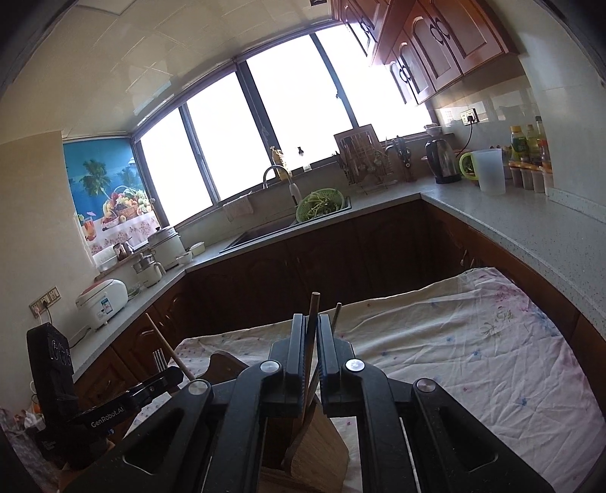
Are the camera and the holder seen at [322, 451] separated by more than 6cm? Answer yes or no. Yes
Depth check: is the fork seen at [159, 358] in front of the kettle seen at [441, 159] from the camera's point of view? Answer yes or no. Yes
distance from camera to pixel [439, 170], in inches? 38.1in
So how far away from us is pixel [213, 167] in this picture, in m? 1.838m
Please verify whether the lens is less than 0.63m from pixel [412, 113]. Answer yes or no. No
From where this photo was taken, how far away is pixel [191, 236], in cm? 191.1cm
